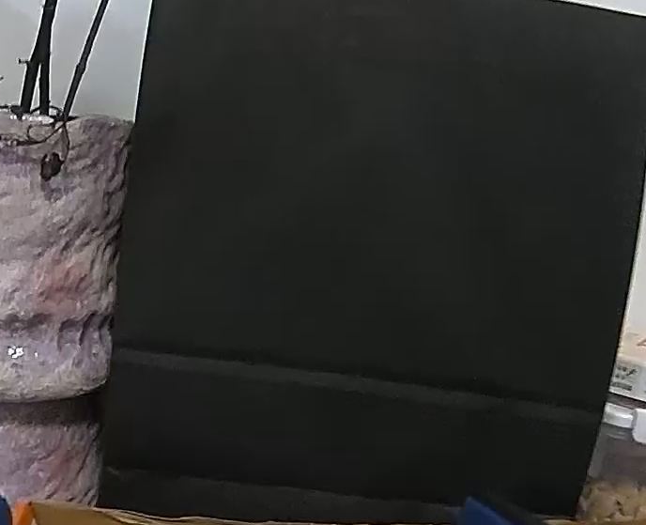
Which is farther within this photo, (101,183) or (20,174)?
(101,183)

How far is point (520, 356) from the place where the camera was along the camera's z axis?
1.092ft

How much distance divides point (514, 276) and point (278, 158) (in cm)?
12.4

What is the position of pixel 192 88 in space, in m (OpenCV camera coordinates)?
(-0.060, -0.082, 0.319)

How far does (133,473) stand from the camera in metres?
0.34

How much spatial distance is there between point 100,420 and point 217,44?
0.21 meters

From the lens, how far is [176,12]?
0.32 metres

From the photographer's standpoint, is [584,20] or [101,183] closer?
[584,20]

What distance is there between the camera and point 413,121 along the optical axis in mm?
322

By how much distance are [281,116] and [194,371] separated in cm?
12.8

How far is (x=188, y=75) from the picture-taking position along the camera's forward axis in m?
0.32

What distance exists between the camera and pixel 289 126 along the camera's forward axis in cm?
32.2

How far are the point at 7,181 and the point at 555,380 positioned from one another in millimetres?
283

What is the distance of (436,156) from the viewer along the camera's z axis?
0.32 metres

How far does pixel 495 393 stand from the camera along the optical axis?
13.24 inches

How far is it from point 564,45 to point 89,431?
321 mm

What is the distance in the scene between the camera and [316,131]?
32.2 cm

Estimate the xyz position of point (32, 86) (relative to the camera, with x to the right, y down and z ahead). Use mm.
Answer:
(-136, -87, 308)

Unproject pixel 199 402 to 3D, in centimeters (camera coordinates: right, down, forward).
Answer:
(-6.0, 6.8, 33.4)

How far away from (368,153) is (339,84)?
3.5 centimetres
